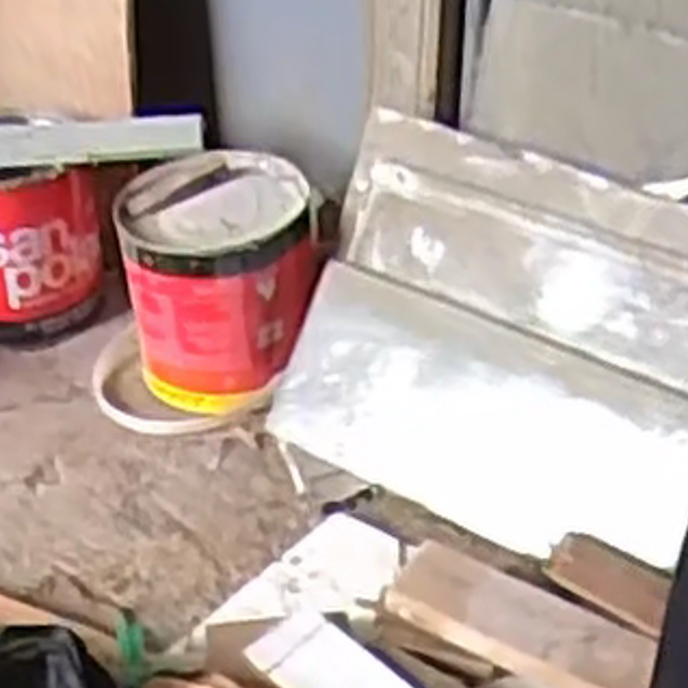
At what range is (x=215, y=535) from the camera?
3.502 ft

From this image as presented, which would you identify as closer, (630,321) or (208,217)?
(630,321)

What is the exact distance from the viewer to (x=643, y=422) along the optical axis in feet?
3.267

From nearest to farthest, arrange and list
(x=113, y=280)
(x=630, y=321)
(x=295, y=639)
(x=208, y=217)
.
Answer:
(x=295, y=639)
(x=630, y=321)
(x=208, y=217)
(x=113, y=280)

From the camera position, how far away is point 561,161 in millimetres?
1084

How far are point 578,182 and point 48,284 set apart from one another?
0.442 meters

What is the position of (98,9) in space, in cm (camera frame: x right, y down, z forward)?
(-20.8, -28.2, 125.6)

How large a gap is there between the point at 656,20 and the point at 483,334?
0.814 ft

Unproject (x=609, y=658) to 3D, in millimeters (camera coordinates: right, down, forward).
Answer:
(161, 191, 894)

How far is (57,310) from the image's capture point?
123.8cm

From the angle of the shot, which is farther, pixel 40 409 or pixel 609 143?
pixel 40 409

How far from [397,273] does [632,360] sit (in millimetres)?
197

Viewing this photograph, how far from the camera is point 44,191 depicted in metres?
1.200

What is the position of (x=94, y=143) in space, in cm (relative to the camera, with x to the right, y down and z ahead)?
(-20.2, -16.1, 118.9)

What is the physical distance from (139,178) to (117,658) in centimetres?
41.2

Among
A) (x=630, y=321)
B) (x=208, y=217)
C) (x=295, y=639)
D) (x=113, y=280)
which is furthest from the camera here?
(x=113, y=280)

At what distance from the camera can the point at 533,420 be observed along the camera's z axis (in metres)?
1.101

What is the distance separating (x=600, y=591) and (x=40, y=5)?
0.733m

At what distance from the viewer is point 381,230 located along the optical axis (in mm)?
1129

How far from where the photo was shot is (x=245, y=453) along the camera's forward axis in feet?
3.716

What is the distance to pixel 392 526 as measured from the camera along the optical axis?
1068 millimetres

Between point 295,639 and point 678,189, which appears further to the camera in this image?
point 678,189

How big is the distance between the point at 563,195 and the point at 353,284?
0.162 metres
